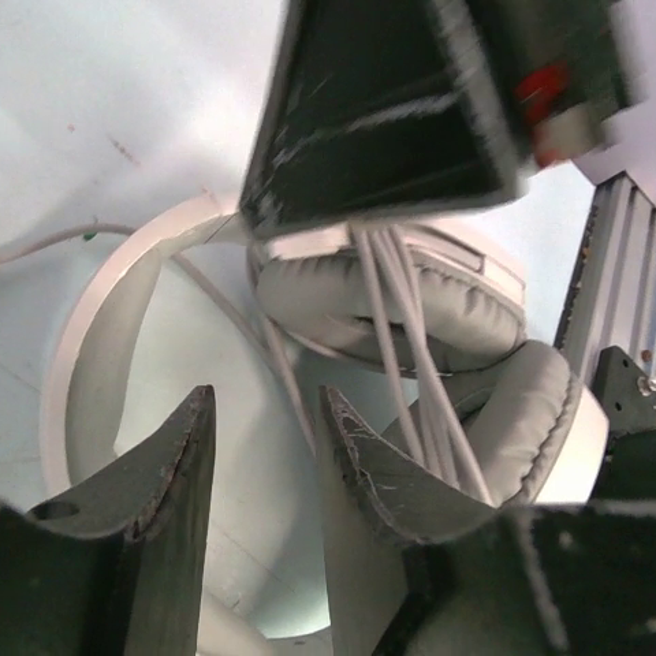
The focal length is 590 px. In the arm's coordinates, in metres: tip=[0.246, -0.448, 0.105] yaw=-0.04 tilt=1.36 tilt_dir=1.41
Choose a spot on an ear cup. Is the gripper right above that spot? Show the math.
Ear cup: pixel (515, 399)
Spot straight below the gripper: (147, 470)
Error right in the image ≈ 0.100 m
Error up in the image ≈ 0.016 m
Image right, in the arm's axes = (cos(yaw), sin(yaw)) = (cos(-0.04), sin(-0.04)) = (0.999, -0.040)
Image up, in the arm's axes = (-sin(yaw), cos(yaw)) = (0.040, 0.999)
Move = error right × image right + error up × image up = 0.100 × (0.999, -0.040) + 0.016 × (0.040, 0.999) = (0.101, 0.012) m
Goal = tip + move = (0.246, -0.448) + (0.101, 0.012) = (0.347, -0.436) m
Distance to move = √(0.101² + 0.012²) = 0.102 m
Lined up (within 0.02 m)? 0.102 ≥ 0.02, so no
